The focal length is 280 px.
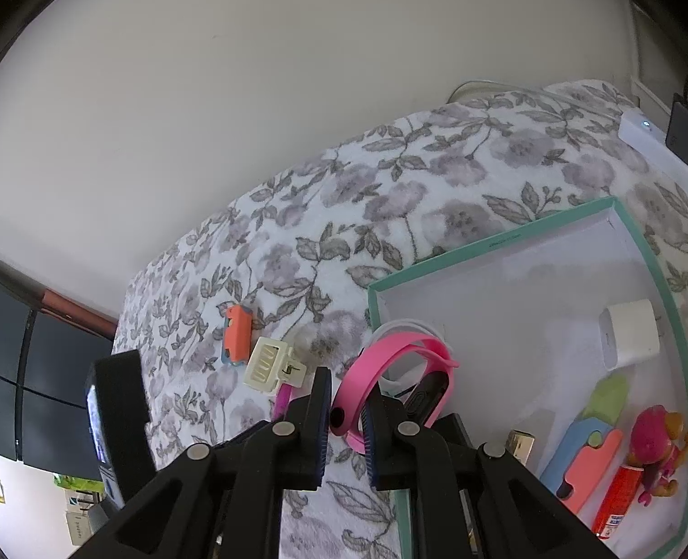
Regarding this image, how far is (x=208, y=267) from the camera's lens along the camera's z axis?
1.418ft

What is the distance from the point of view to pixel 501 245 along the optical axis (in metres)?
0.188

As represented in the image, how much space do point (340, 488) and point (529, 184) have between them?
1.055 feet

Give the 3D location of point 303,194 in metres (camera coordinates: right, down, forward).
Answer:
(-0.055, -0.117, 0.370)

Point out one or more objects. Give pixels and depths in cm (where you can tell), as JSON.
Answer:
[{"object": "box", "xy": [486, 247], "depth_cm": 19.1}, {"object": "pink band", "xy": [395, 368]}]

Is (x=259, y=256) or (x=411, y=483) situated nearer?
(x=411, y=483)

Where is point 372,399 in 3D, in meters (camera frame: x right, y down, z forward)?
(0.010, 0.041, 0.089)

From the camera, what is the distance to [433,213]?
0.252 m

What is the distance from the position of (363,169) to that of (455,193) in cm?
12.9

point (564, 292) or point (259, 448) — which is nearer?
point (259, 448)

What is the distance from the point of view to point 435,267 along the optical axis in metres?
0.208

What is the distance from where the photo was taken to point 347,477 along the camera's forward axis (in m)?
0.186

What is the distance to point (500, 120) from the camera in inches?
10.15

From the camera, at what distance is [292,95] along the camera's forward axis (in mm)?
341

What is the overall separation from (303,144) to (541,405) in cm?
45.5

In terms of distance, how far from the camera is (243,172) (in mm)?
461

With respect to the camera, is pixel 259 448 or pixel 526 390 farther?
pixel 526 390

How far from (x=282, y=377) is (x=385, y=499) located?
138mm
